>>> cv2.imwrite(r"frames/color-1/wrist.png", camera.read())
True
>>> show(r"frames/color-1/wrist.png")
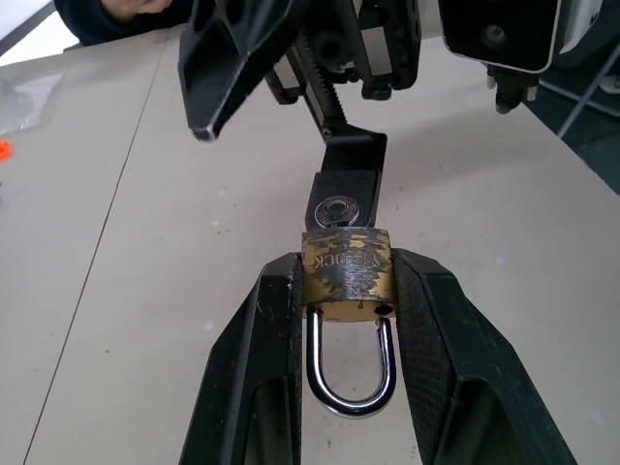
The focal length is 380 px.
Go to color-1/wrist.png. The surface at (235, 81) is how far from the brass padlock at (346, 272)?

About 4.9cm.

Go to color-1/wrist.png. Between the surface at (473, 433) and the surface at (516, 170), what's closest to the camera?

The surface at (473, 433).

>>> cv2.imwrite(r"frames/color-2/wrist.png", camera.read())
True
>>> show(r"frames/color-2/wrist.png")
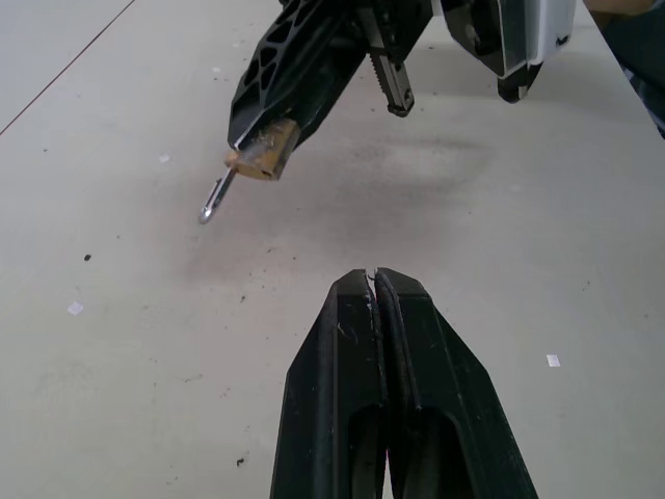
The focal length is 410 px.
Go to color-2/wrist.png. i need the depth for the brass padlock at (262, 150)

About 13.9cm.

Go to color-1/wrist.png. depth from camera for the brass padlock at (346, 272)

About 9.2cm.

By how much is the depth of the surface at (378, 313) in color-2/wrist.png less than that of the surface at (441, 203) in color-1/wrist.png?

19.6cm.

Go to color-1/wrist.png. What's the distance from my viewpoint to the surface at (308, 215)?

About 12.1cm.

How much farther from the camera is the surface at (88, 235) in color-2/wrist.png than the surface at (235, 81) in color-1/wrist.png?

11.9cm.

